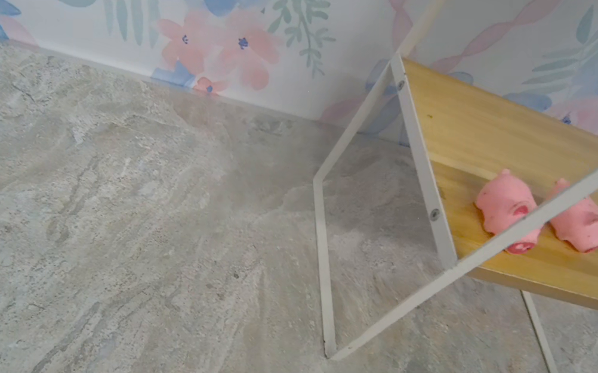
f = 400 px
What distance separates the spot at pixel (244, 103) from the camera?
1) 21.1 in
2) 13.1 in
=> 1)
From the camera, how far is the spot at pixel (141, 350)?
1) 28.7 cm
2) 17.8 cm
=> 1)
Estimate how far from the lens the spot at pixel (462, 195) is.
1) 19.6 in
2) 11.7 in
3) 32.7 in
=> 2)
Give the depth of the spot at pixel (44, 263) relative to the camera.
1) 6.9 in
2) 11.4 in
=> 2)
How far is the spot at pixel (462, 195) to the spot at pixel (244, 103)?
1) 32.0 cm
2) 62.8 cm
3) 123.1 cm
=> 1)
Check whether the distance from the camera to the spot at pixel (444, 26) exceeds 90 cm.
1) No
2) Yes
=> 1)
